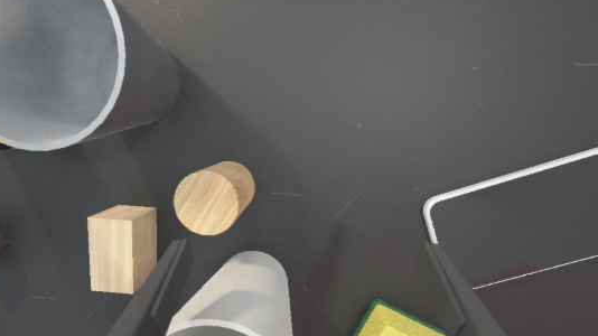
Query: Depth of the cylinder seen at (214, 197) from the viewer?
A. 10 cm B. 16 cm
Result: B.
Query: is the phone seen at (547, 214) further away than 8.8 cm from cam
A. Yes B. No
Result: A.
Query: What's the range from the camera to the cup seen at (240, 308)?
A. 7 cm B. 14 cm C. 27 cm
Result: B.
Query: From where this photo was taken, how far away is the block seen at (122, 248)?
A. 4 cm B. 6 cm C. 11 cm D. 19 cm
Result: D.
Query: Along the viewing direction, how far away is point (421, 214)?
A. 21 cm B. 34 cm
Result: A.
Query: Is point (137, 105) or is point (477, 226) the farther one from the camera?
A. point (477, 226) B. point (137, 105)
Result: A.
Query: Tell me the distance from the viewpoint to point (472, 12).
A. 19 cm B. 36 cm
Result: A.
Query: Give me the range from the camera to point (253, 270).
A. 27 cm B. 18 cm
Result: B.
